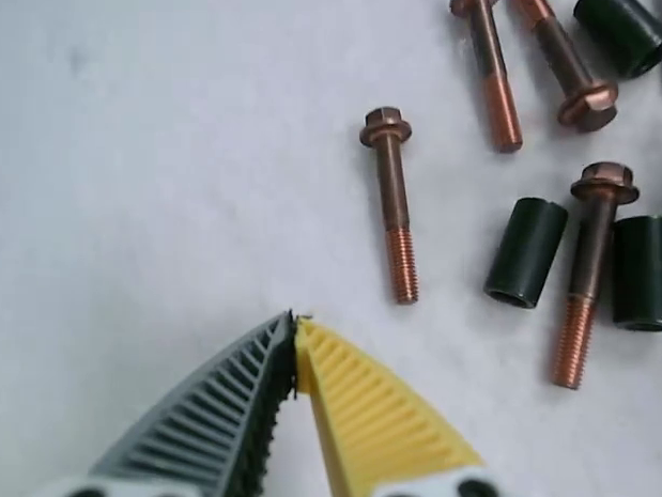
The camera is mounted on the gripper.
- the spot at pixel (556,106) camera depth: 19 centimetres
- nearer item, the spot at pixel (302,181) vs the spot at pixel (644,484): the spot at pixel (644,484)
- deeper of the spot at pixel (637,448) and the spot at pixel (452,110): the spot at pixel (452,110)
- sensor-to-spot at pixel (447,345) distance: 17 centimetres
